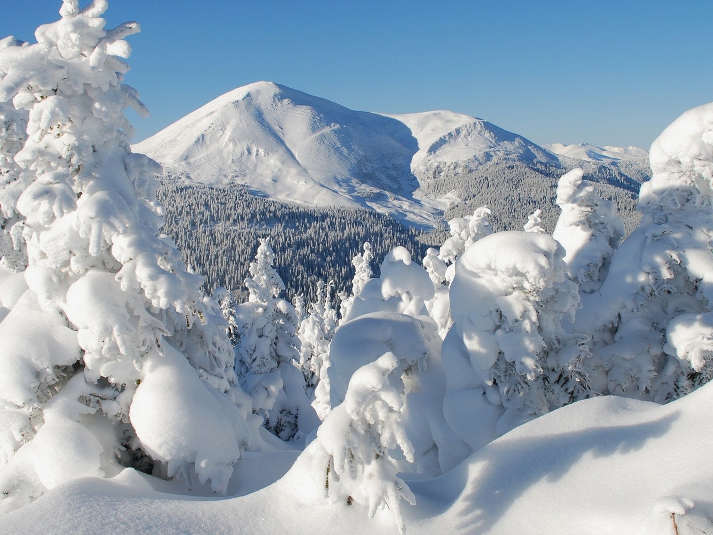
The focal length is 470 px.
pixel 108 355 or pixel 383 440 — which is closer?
pixel 383 440

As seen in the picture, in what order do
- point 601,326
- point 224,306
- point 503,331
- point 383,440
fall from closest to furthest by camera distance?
1. point 383,440
2. point 503,331
3. point 601,326
4. point 224,306

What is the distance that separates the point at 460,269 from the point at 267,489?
5774 mm

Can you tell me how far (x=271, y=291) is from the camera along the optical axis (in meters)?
23.7

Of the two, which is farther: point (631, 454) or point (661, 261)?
point (661, 261)

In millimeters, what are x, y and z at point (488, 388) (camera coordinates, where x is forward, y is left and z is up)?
(9422, -2621, -2417)

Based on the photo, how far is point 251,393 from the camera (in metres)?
17.8

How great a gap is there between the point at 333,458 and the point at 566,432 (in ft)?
9.47

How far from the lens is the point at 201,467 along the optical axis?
6648mm

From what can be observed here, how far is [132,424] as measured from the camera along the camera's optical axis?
7020 millimetres

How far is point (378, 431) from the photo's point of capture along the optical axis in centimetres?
478

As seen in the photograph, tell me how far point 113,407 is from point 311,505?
12.1 ft

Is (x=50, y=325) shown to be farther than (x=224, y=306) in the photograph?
No

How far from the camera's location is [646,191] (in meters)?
10.6

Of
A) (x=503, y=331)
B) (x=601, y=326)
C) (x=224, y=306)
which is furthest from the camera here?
(x=224, y=306)

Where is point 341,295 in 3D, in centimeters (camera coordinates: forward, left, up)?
(4806, 156, -287)

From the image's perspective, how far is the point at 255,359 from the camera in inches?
867

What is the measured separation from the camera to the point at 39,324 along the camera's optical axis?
6.91m

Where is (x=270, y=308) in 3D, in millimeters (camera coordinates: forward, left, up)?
(23031, 4195, -2005)

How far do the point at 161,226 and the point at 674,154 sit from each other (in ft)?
33.9

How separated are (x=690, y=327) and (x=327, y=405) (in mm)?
13764

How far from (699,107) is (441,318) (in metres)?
8.30

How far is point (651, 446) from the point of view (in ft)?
16.2
